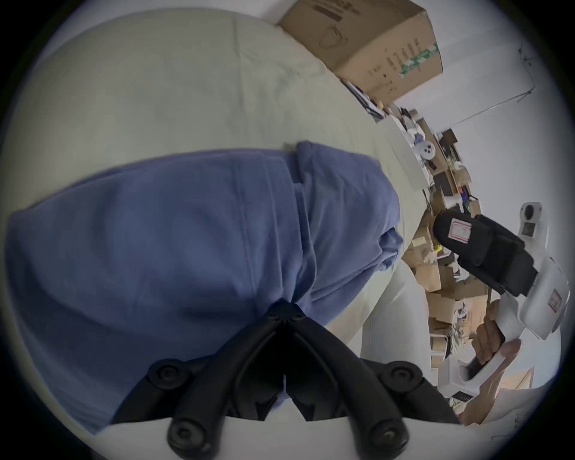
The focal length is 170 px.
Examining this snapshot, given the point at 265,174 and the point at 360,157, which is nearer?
the point at 265,174

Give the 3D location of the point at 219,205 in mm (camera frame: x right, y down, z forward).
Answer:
(-44, -16, 104)

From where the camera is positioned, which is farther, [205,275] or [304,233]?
[304,233]

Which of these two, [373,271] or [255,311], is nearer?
[255,311]

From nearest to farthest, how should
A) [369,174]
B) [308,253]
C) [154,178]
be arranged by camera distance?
1. [154,178]
2. [308,253]
3. [369,174]

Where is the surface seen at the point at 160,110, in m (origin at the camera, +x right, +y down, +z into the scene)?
(-0.118, -0.111, 0.102)

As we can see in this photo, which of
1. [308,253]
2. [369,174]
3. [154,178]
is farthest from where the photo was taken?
[369,174]

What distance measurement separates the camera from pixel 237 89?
15.6 centimetres

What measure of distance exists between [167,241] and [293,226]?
8.6 cm

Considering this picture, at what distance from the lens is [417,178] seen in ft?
1.521

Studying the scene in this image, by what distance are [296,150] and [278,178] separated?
57mm

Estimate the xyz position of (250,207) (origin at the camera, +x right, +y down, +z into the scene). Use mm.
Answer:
(-25, -16, 111)

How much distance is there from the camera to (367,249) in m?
0.162

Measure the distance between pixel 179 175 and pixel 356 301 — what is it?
21.6cm

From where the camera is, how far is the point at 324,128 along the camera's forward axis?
0.233m

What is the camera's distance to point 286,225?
0.401 ft

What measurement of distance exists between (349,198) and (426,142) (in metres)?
0.592

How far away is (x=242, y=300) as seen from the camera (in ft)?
0.345

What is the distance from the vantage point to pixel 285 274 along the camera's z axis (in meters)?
0.117

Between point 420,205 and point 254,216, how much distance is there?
0.664 metres

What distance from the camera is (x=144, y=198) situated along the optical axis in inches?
3.22

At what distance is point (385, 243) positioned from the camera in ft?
0.659

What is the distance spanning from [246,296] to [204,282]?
0.094ft
